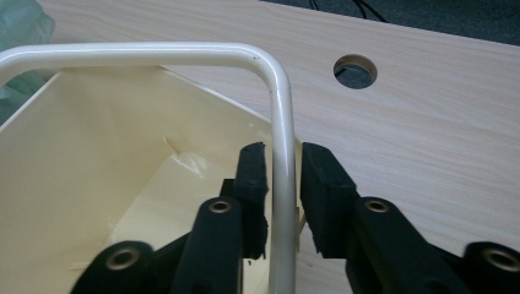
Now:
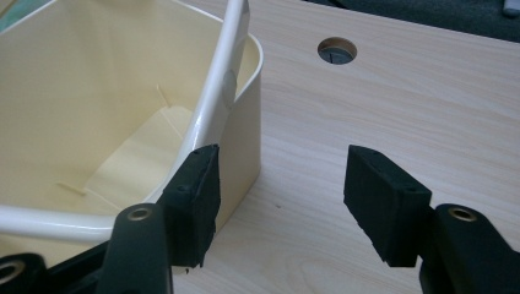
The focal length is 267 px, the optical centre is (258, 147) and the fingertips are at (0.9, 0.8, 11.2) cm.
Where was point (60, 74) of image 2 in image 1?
[57, 155]
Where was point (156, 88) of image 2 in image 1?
[163, 141]
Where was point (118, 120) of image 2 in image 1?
[125, 180]
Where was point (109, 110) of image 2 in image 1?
[115, 174]
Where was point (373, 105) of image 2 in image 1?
[400, 138]
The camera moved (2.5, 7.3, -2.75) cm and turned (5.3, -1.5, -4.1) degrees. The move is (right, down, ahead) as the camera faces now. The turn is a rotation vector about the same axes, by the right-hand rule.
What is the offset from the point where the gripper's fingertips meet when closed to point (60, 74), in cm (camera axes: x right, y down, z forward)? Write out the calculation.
In image 1: (57, 155)
Lens distortion: small
Corrected for the turn = (57, 155) rotated by (-5.3, 1.5, 4.1) degrees = (66, 165)
Disparity in y = 165 - 74 = 91 px
Pixels from centre = 165 - 147 = 18 px
Depth = (focal length * move down - pixels from centre * move ahead) / disparity = (267 * 7.3 - 18 * (-2.75)) / 91 = (1949.1 - (-49.5)) / 91 = 1998.6 / 91 = 22.0 cm
Right of the camera ≈ -16.5 cm
Down from the camera ≈ -6.1 cm
From the fingertips = (right, down, depth) - fingertips = (-16.5, -6.1, 22.0) - (0.9, 0.8, 11.2) = (-17.4, -6.9, 10.8) cm
Between the fingers? no
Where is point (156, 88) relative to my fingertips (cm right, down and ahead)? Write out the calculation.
In image 1: (163, 141)
Lens distortion: small
Corrected for the turn = (163, 141) rotated by (-5.3, 1.5, 4.1) degrees = (170, 159)
Disparity in y = 159 - 88 = 71 px
Pixels from centre = 159 - 147 = 12 px
Depth = (focal length * move down - pixels from centre * move ahead) / disparity = (267 * 7.3 - 12 * (-2.75)) / 71 = (1949.1 - (-33)) / 71 = 1982.1 / 71 = 27.9 cm
Right of the camera = (x - centre x) * depth / focal length = (156 - 258) * 27.9 / 267 = -10.7 cm
Down from the camera = (y - centre y) * depth / focal length = (88 - 147) * 27.9 / 267 = -6.2 cm
From the fingertips = (right, down, depth) - fingertips = (-10.7, -6.2, 27.9) - (0.9, 0.8, 11.2) = (-11.6, -7.0, 16.7) cm
Between the fingers? no
